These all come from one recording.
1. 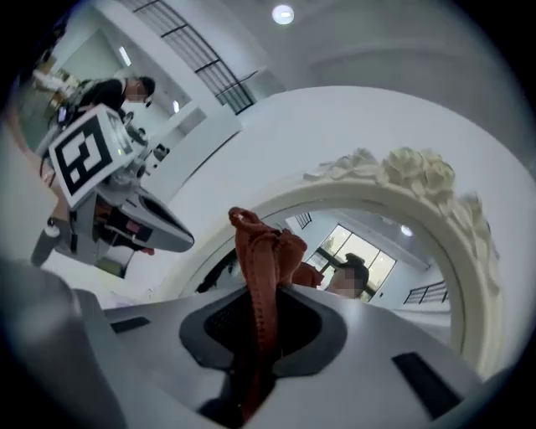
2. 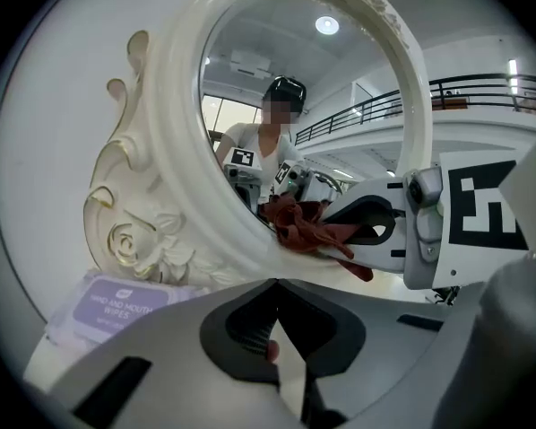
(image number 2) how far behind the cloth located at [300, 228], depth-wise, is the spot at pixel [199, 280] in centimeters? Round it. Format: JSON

{"estimate_cm": 2}

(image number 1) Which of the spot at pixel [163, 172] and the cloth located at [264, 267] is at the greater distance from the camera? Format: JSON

{"estimate": "spot at pixel [163, 172]"}

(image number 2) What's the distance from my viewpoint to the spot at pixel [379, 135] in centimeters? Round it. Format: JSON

{"estimate_cm": 193}

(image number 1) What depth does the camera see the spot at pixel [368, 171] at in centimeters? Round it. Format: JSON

{"estimate_cm": 14}

